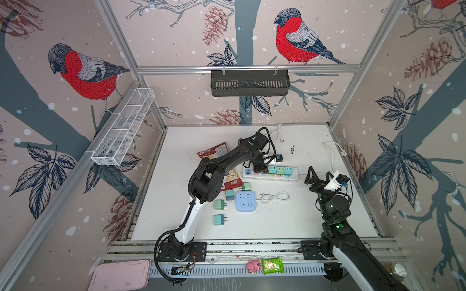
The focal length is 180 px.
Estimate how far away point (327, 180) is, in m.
0.799
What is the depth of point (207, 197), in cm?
57.0
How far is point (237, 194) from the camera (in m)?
0.883
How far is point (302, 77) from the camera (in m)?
1.018
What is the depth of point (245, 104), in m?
1.161
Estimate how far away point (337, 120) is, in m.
1.206
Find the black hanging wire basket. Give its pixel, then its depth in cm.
(223, 83), 95.6 cm
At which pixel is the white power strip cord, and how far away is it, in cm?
(344, 153), 110.5 cm
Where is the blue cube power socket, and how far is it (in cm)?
(245, 201), 86.4 cm
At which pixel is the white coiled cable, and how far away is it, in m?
(282, 195), 0.908 m
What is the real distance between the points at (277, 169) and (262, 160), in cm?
12.7
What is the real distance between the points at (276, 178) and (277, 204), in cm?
13.3
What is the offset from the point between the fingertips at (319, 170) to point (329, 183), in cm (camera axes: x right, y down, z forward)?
-0.5, 3.5, -10.1
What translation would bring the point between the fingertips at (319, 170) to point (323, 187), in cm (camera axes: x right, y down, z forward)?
-2.5, 5.3, -9.1
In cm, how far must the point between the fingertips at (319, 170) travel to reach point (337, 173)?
11.9
